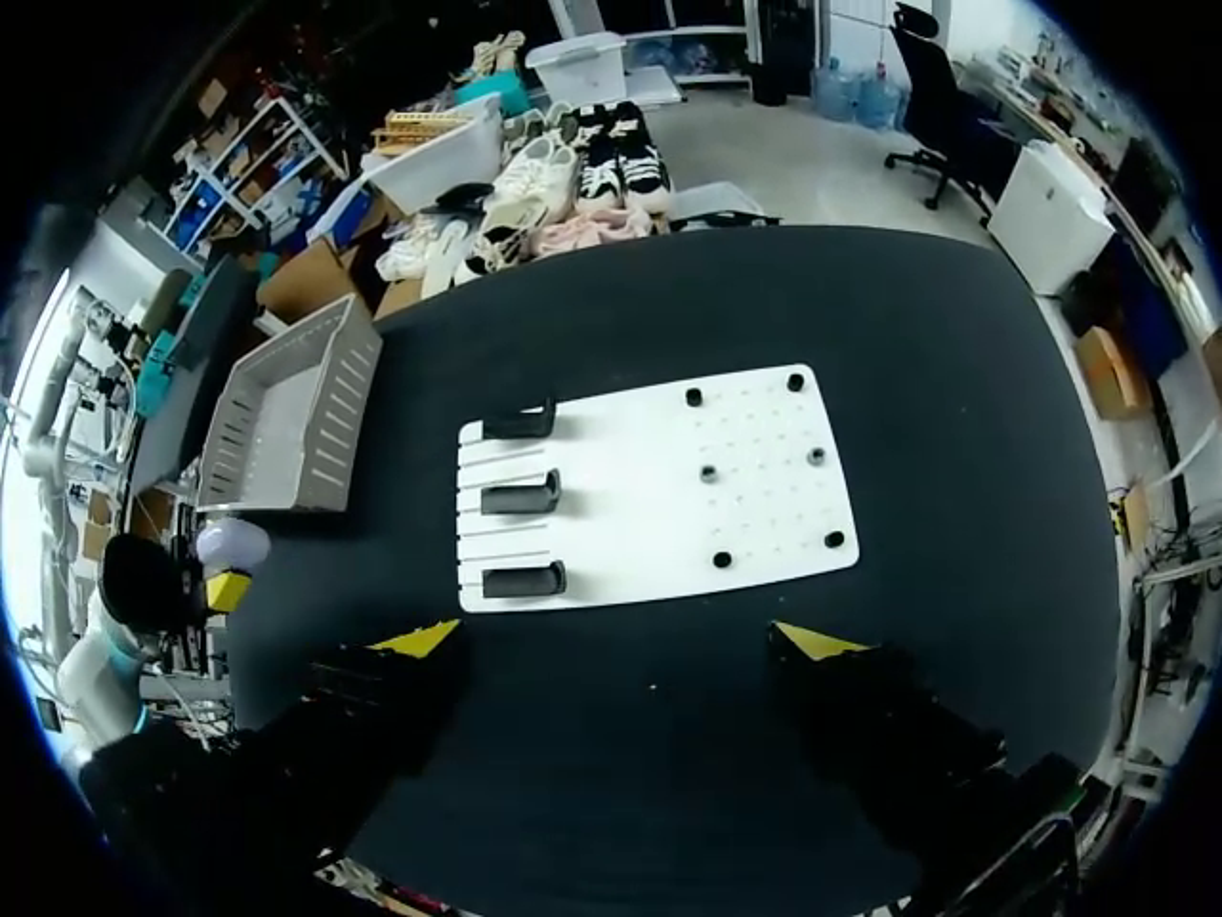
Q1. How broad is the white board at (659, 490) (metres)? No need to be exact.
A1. 0.16

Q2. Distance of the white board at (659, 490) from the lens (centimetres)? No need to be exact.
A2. 29

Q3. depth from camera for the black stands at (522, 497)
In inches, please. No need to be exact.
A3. 11

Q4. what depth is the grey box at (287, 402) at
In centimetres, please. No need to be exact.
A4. 44

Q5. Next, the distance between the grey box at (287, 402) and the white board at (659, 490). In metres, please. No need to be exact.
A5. 0.56

